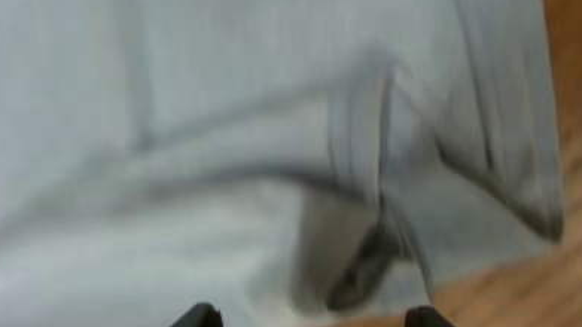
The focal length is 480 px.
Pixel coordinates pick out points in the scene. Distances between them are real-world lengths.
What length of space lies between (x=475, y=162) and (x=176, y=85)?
0.354 ft

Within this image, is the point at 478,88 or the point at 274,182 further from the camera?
the point at 274,182

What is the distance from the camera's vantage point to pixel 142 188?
19.5cm

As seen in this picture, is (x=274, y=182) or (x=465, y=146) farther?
(x=274, y=182)

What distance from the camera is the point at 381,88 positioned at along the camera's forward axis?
157 millimetres

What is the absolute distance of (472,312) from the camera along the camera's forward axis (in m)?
0.175

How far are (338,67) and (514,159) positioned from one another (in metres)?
0.065

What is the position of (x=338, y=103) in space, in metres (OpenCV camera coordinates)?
(0.016, -0.020, 0.162)

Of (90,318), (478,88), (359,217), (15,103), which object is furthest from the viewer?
(90,318)

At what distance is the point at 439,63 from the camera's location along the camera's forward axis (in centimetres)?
14.9

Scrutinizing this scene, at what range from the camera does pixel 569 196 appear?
0.153 meters

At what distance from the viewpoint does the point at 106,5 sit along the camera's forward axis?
0.173 m

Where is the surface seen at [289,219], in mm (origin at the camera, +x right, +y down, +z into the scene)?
(0, 21, 182)

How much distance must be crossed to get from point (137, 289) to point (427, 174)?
134mm

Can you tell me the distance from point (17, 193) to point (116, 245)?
0.050m

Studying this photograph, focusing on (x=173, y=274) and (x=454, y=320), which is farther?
(x=173, y=274)

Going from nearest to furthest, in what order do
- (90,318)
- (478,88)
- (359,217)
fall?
(478,88) → (359,217) → (90,318)

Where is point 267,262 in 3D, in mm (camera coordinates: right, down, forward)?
(-9, 39, 192)

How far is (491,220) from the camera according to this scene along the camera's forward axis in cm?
16.2

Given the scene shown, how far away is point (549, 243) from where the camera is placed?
15.9 centimetres

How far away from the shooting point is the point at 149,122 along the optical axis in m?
0.184

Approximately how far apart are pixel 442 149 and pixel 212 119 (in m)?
0.082

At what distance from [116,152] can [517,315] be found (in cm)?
16.3
